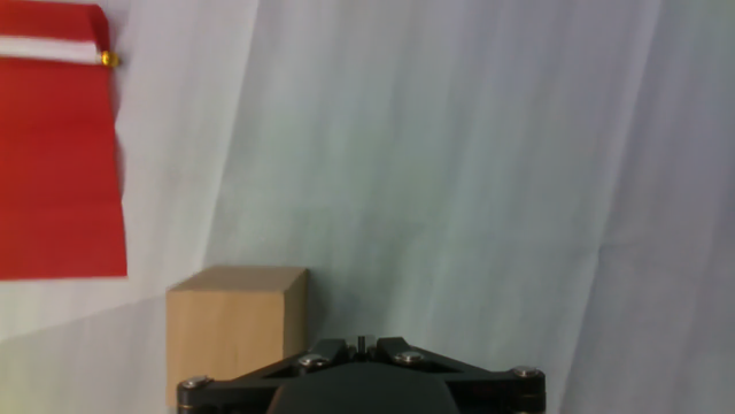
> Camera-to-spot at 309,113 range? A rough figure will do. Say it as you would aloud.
Thirty centimetres.
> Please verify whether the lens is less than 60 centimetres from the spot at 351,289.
Yes.
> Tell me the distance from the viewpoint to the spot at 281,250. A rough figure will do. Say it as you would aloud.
Thirty-one centimetres.
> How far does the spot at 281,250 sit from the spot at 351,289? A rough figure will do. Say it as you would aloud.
Five centimetres.
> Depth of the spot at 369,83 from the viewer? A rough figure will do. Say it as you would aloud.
Thirty centimetres.
